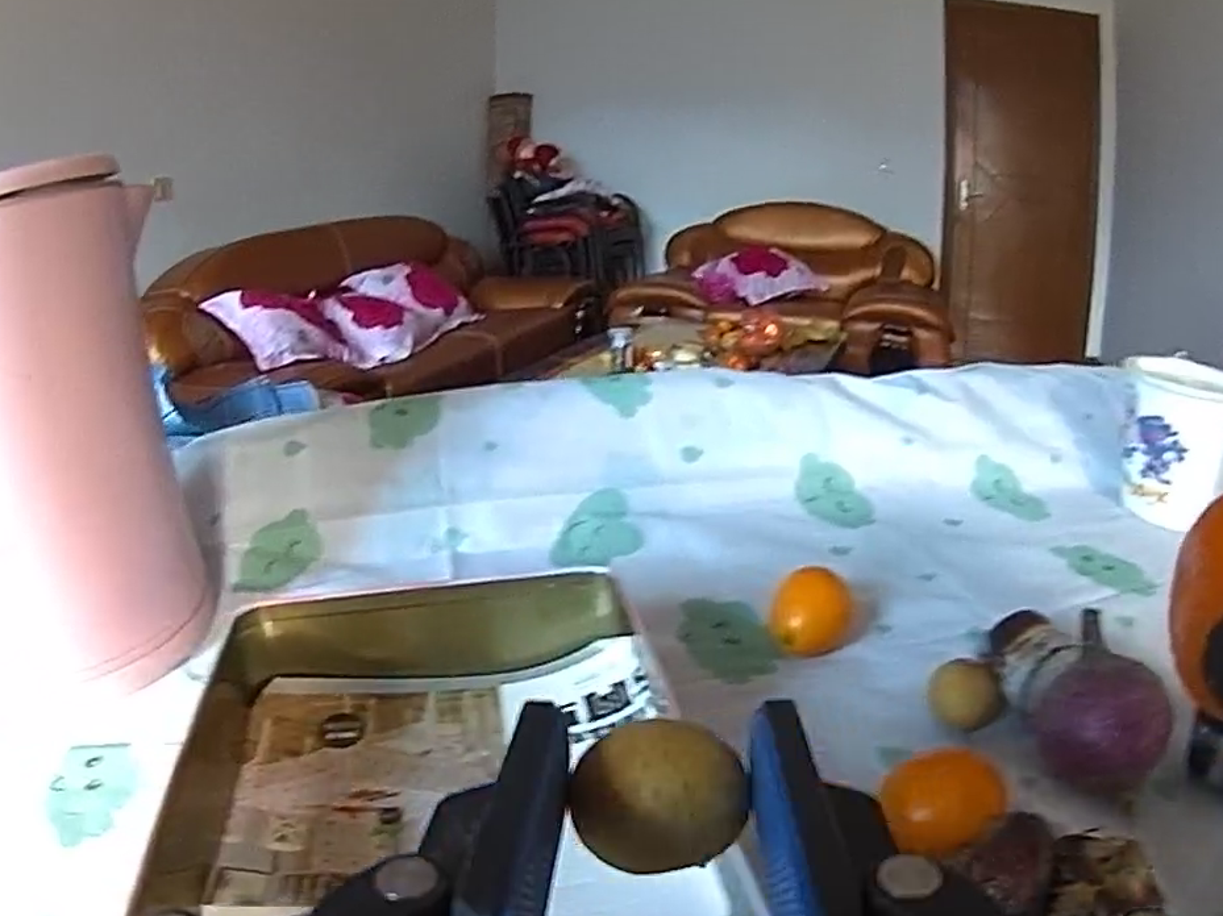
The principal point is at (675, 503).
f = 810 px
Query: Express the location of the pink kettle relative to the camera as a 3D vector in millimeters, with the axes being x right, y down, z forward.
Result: -251, -43, 243
